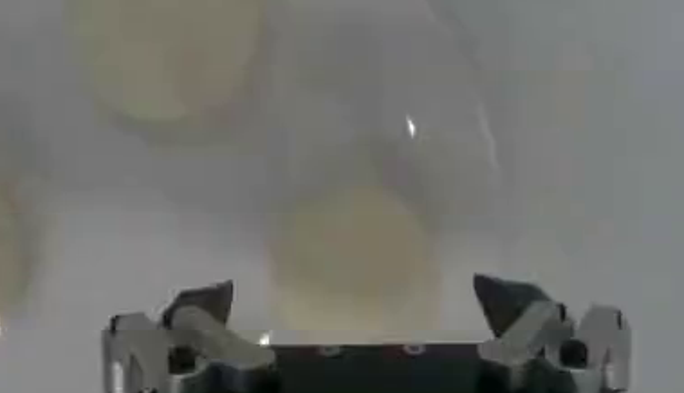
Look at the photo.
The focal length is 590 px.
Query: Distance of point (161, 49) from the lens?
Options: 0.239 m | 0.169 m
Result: 0.239 m
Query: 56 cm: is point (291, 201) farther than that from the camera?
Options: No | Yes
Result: No
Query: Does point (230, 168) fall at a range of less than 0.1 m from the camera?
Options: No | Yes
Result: No
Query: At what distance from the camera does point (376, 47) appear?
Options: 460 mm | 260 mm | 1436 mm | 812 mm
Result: 260 mm
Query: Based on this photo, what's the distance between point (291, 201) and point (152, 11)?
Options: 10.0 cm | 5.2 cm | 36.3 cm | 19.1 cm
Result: 10.0 cm
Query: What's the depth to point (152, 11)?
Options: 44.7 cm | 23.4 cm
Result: 23.4 cm
